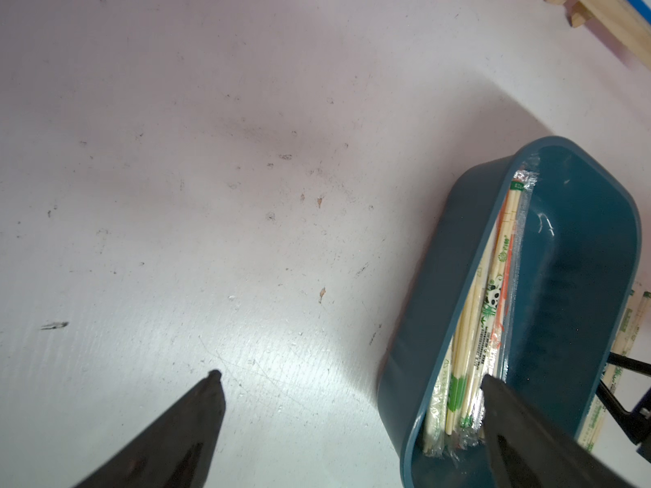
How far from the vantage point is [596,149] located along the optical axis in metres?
0.257

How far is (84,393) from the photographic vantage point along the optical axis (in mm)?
170

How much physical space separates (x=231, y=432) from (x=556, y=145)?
0.281m

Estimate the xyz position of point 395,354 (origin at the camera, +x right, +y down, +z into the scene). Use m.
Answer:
(0.054, 0.078, 0.203)

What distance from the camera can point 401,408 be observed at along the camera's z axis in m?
0.174

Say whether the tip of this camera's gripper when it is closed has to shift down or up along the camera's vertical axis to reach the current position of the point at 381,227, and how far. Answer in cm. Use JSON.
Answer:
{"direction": "up", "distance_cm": 6.1}

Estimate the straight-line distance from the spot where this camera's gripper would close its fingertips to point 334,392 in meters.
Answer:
0.130

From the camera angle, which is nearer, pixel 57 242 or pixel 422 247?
pixel 57 242

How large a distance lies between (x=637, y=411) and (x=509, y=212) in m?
0.197

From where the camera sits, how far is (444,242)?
0.635ft

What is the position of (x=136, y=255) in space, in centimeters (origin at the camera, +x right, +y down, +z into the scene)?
(-10.7, 0.6, 16.7)

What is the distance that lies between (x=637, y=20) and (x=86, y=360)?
17.50 inches

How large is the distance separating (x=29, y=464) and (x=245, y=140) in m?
0.209

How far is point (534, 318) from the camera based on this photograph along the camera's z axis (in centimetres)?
25.4

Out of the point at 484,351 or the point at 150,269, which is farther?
the point at 484,351

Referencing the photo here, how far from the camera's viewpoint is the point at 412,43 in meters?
0.192

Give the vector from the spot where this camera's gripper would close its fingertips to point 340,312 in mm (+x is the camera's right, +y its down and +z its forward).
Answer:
(4, -2, 109)

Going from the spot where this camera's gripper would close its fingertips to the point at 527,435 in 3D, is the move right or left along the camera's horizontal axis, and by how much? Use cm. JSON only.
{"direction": "right", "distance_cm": 4.5}

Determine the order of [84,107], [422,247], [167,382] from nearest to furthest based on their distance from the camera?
[84,107], [167,382], [422,247]

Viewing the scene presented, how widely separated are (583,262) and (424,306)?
0.174m

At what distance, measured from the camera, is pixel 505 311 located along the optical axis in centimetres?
22.8

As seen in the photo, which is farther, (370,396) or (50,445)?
(370,396)

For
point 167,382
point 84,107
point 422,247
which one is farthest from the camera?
point 422,247

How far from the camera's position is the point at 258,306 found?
0.189 metres

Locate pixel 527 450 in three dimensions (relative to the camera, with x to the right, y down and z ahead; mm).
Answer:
(54, 51, 68)

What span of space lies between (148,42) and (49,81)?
5.0 cm

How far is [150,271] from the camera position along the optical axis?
17.0 centimetres
